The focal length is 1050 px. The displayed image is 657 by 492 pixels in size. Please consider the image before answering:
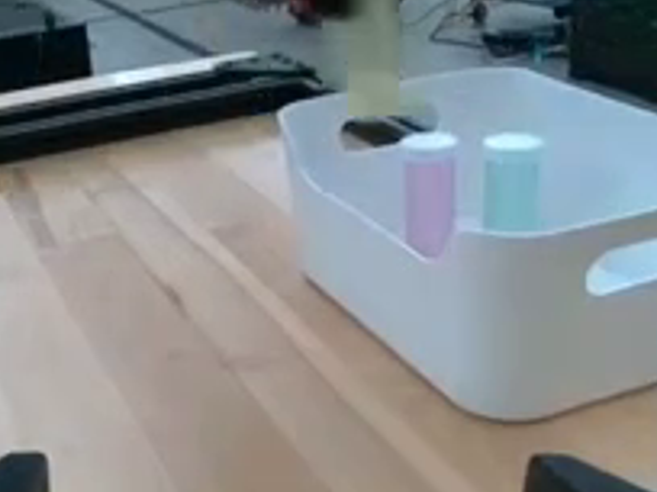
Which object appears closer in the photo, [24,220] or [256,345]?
[256,345]

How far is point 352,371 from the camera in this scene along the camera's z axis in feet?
1.476

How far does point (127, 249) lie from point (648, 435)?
0.297m

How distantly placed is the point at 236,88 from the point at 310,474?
46.8cm

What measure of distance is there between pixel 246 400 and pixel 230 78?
17.53 inches

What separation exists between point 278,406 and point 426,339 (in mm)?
65

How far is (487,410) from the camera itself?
406mm

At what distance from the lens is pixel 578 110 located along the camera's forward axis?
519 millimetres

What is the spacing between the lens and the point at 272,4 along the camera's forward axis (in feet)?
11.975

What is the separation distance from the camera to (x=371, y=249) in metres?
0.448

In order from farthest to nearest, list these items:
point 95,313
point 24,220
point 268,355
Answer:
point 24,220 > point 95,313 > point 268,355

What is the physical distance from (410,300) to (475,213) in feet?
0.543

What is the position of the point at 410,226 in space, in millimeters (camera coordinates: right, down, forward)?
(38, -8, 521)

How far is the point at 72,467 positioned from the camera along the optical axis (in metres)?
0.386

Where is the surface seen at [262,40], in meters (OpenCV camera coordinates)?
(-0.213, -0.629, 3.287)

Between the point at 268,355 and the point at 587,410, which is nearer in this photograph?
the point at 587,410

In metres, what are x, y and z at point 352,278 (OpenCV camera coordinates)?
(0.009, 0.015, 0.473)

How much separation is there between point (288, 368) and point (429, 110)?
177 millimetres

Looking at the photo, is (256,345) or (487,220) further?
(487,220)

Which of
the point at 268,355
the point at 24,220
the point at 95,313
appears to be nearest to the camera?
the point at 268,355

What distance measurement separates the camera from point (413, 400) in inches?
16.82

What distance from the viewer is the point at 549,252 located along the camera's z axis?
0.370 meters

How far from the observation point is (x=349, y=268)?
1.558 feet
